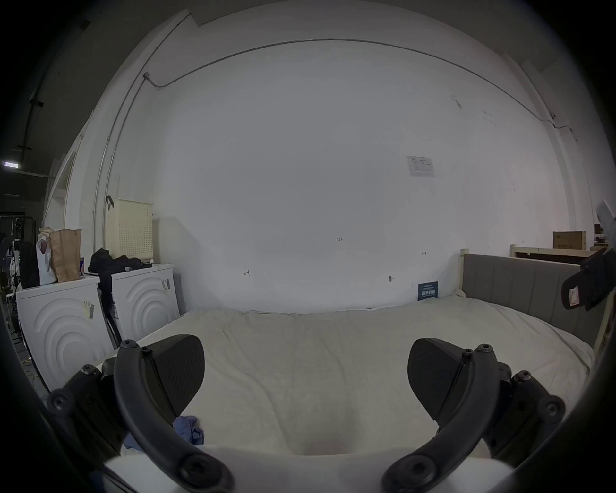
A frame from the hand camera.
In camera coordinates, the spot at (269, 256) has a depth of 119.5 cm.
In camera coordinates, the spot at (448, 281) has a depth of 110.2 cm.
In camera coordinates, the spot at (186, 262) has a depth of 125.3 cm.
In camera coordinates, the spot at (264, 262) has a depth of 119.8 cm.
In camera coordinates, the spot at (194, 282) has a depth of 125.0 cm.
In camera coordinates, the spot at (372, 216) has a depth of 114.2 cm.
